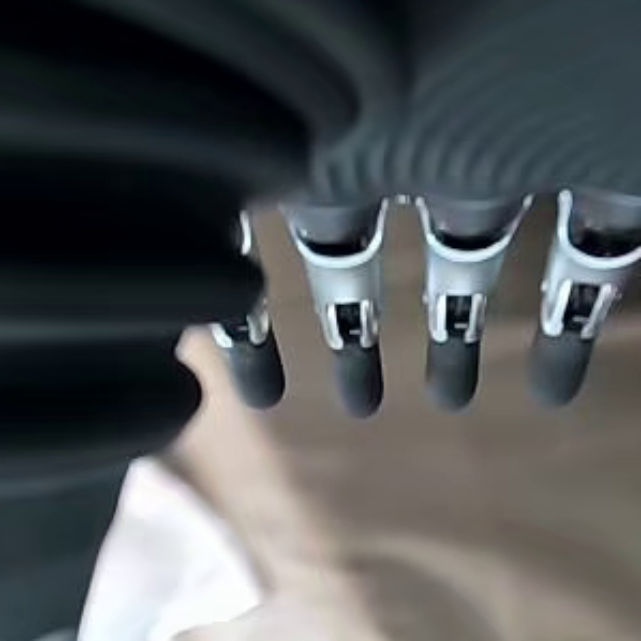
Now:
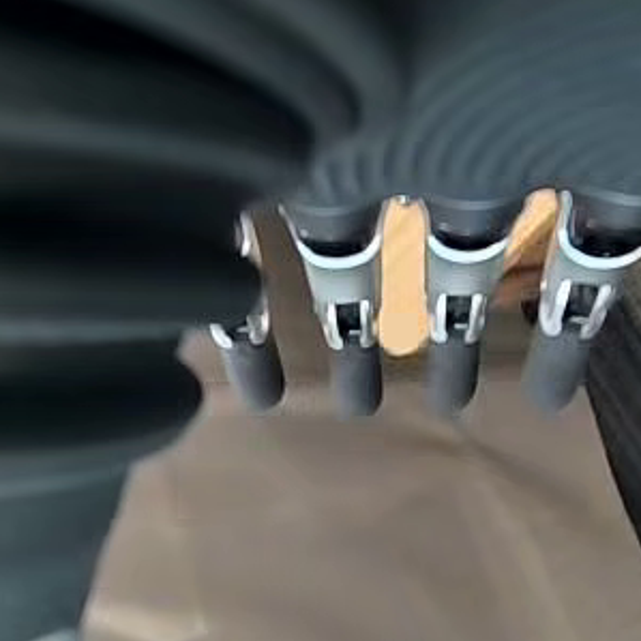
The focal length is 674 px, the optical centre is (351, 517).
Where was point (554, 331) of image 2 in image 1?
on the gripper
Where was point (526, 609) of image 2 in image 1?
out of view
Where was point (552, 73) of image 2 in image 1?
on the gripper
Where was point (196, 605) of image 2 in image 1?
[479, 544]
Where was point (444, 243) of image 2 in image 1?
on the gripper
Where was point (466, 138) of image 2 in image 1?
on the gripper
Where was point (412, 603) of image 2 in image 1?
out of view
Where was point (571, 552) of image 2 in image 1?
out of view
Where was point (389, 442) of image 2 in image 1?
out of view
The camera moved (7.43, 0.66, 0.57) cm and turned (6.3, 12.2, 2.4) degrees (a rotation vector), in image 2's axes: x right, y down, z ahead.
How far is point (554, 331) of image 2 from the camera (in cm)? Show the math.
Same point in image 1: it moves with the camera, so can't triangulate
Depth ~ 14.3 cm
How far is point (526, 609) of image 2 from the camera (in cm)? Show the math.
Same point in image 1: out of view, so can't triangulate
Depth ~ 44.9 cm
